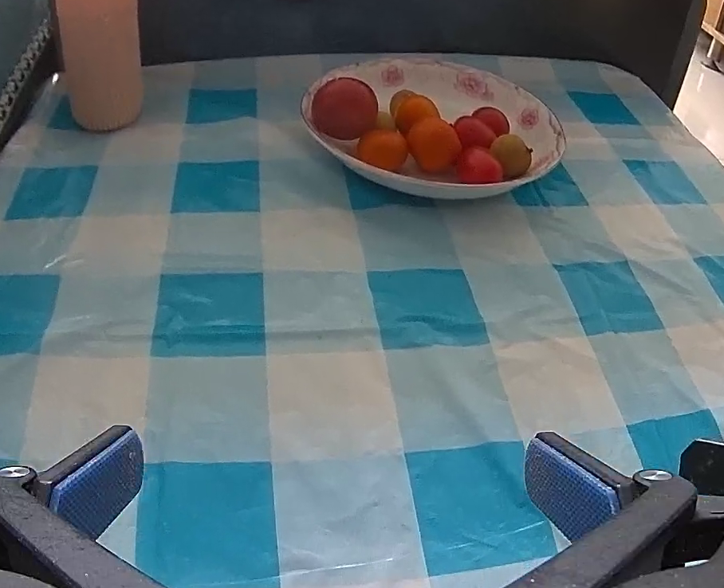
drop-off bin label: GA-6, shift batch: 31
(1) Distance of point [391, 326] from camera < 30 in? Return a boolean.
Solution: True
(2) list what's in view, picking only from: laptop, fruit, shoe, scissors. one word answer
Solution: Fruit
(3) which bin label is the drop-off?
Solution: GA-6
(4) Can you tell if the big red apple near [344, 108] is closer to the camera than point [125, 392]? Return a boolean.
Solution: False
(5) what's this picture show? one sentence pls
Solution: A white floral dish of red, orange and greenish round fruit sits on a table with a blue and white checked cover, with a pink ribbed cylinder at the left and two gripper fingers in front.
